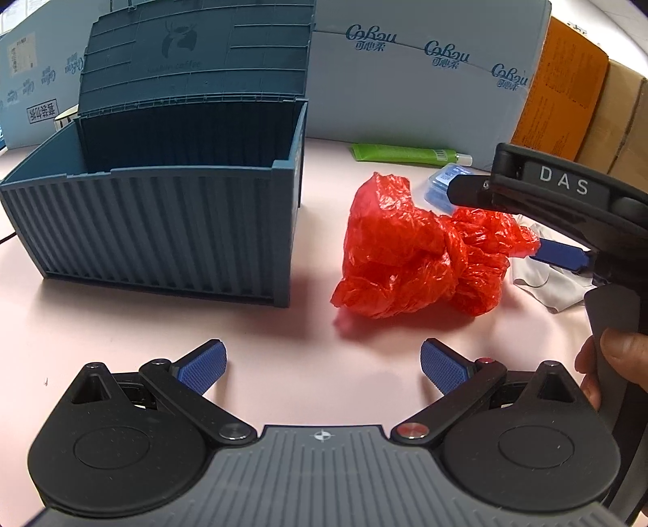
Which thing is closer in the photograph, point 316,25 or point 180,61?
point 180,61

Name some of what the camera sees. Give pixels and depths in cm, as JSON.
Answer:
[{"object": "open blue container-shaped storage box", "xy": [162, 227], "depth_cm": 13.9}, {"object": "pink tabletop", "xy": [122, 345], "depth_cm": 15.0}]

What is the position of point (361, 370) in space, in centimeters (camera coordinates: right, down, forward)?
(2.1, 5.5, 16.1)

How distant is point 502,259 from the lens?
16.7 centimetres

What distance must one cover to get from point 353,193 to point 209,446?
253mm

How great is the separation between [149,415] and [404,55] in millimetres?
367

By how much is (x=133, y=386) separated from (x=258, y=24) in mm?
234

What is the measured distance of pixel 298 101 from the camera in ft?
0.610

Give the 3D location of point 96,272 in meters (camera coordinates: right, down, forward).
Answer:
(-0.155, 0.000, 0.166)

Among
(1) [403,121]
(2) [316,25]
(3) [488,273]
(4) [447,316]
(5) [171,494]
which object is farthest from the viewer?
(1) [403,121]

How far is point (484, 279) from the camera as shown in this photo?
0.545 ft

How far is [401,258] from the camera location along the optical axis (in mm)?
149

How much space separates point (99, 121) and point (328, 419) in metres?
0.282

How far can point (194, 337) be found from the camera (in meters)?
0.163

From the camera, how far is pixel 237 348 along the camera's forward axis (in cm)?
16.2

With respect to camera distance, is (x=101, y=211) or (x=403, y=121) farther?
(x=403, y=121)

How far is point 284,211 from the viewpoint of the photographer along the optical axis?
0.132 meters

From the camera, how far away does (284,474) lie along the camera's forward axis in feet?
0.167
